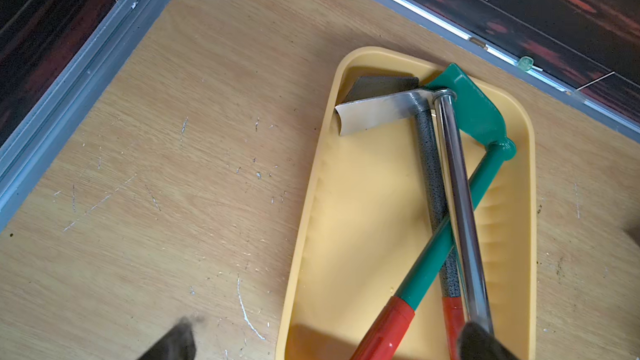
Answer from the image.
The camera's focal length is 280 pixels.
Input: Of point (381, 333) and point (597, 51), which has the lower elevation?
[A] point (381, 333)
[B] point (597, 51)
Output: B
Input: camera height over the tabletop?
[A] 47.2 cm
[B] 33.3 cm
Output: B
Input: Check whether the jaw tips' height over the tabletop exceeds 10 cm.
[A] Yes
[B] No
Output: A
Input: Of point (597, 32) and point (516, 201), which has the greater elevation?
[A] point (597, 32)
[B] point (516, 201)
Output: A
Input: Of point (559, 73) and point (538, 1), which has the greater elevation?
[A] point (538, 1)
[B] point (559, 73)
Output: A
